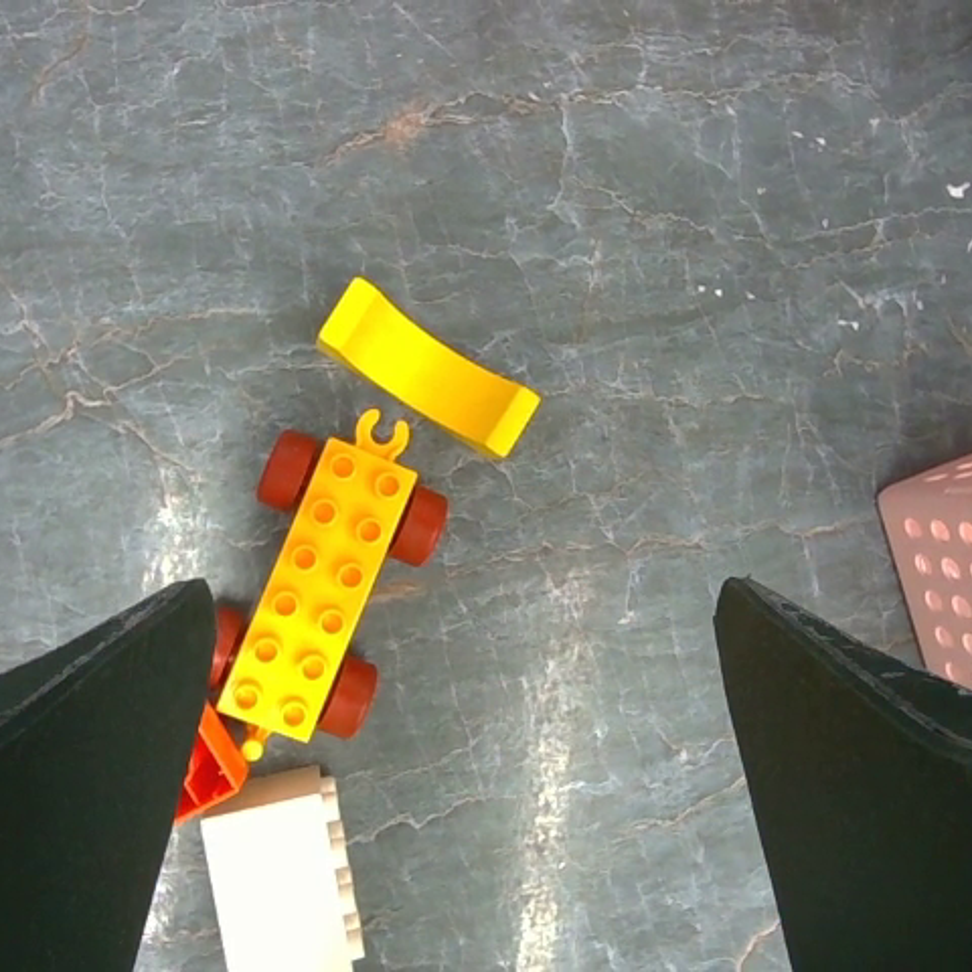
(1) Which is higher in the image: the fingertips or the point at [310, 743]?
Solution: The fingertips
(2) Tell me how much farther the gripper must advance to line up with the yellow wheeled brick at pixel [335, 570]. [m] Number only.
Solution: 0.081
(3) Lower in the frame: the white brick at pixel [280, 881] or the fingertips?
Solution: The white brick at pixel [280, 881]
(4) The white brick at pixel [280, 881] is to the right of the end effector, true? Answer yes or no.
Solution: No
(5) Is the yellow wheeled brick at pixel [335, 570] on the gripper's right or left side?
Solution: left
